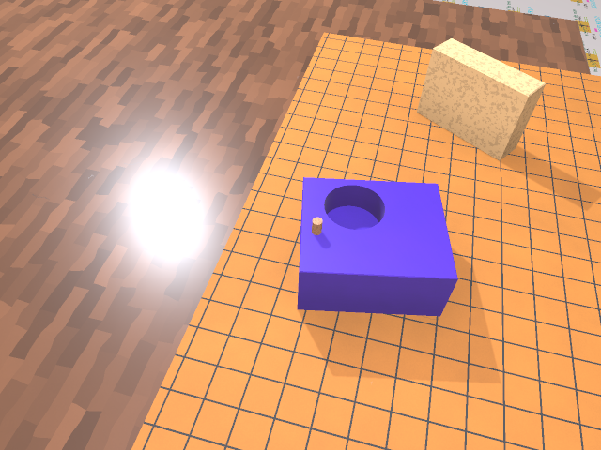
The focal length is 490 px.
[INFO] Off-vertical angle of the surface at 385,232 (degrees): 90
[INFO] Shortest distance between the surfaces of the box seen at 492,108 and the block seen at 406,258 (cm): 10.1
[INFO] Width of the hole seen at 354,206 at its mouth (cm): 3.9
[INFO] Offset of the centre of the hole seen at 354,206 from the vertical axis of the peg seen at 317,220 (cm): 3.3
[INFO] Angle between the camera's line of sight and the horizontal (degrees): 49
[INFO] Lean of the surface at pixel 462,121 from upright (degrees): 0
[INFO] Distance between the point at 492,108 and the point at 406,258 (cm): 17.4
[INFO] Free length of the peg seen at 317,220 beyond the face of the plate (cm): 1.0
